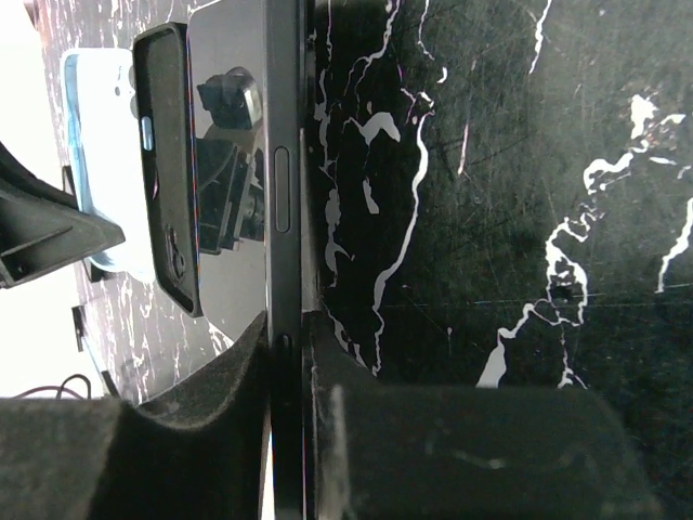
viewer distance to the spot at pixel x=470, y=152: 0.112 m.
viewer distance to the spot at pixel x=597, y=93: 0.089 m.
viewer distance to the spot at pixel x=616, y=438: 0.033 m.
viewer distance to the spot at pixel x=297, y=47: 0.101 m.
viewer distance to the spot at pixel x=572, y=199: 0.096 m.
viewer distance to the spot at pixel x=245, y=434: 0.086 m.
